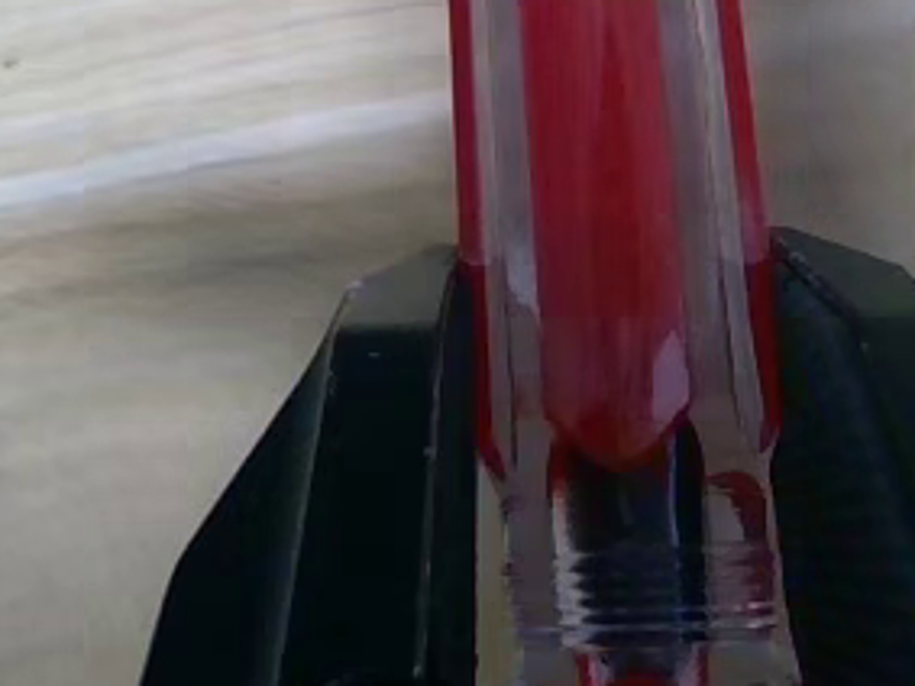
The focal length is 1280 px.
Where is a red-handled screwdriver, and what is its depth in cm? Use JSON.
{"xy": [602, 228], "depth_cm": 8.9}
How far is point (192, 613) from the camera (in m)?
0.066
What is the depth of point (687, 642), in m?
0.084
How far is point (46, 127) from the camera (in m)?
0.133
